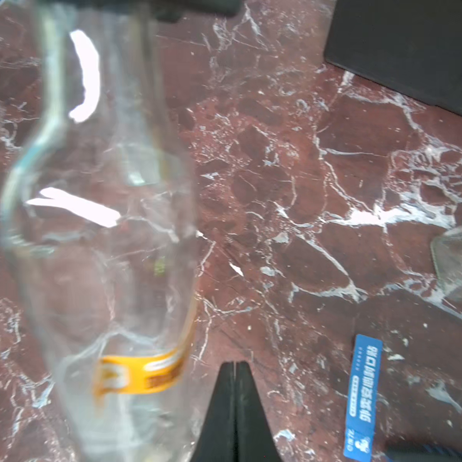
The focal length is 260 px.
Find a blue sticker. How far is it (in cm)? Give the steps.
Position in the image: (368, 347)
Edges: (348, 396), (376, 399)
Apparent span = √((376 − 348)² + (399 − 396)²) = 28 px
Real span ≈ 2.2 cm
Distance = focal length × real span / apparent span = 260 × 2.2 / 28 = 20.4 cm
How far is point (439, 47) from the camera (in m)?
0.225
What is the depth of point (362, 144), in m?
0.267
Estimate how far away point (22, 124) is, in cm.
30.0
